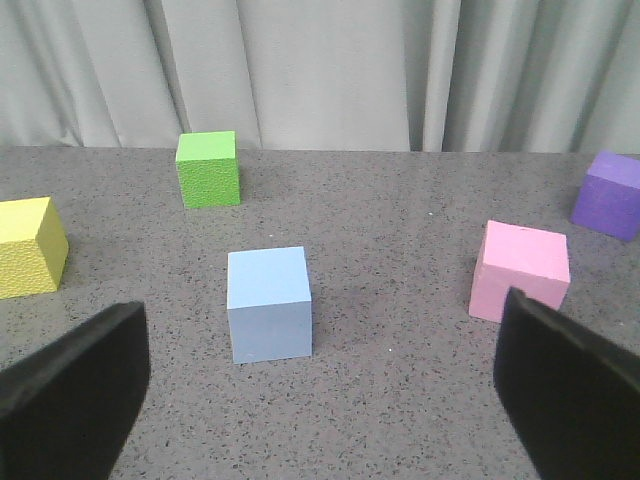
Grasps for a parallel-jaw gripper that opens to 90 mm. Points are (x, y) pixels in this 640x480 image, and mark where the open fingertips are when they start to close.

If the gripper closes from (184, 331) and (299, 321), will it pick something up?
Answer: No

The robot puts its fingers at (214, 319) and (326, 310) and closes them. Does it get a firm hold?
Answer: Yes

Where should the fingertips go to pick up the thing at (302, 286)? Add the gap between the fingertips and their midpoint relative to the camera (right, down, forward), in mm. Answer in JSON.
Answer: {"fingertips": [[217, 308], [321, 299]], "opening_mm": 81, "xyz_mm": [-40, 67, 383]}

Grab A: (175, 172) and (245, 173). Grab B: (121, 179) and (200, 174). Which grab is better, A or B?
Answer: A

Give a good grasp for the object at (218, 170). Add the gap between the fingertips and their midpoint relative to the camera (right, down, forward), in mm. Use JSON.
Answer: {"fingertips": [[172, 172], [247, 167]], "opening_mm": 82, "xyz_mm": [-123, -53, 544]}

